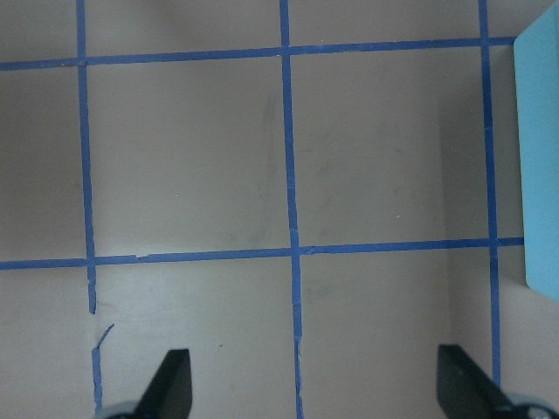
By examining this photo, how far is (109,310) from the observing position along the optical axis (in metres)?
0.491

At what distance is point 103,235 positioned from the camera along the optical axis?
1.603 ft

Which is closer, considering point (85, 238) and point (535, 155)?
point (535, 155)

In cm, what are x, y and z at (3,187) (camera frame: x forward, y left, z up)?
(48.6, 34.0, 2.4)

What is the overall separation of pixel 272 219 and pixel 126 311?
0.689ft

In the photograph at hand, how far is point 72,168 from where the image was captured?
1.595 feet

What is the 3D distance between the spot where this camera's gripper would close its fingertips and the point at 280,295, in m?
0.334

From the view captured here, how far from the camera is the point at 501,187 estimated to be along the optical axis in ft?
1.596

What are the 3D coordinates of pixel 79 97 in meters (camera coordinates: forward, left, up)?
(0.484, 0.246, 0.132)

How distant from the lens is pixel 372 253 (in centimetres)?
48.9

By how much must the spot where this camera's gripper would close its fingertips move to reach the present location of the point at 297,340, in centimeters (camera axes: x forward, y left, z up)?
(33.2, -0.5, -10.4)

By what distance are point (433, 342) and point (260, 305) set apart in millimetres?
216

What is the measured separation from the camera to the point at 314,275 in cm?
49.0

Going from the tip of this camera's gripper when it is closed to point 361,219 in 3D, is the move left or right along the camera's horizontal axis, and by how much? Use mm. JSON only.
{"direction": "right", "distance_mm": 82}

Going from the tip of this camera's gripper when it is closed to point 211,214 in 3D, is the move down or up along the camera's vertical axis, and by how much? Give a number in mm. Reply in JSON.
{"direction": "up", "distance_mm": 51}

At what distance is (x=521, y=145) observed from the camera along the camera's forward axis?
1.582ft

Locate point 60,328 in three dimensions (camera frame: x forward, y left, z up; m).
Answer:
(0.491, 0.274, -0.149)

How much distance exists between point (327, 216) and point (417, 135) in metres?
0.144

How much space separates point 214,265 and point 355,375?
218mm

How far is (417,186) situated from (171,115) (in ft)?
1.008

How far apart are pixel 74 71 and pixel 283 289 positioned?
14.32 inches

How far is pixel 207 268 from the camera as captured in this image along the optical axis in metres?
0.490

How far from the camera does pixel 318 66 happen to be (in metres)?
0.483
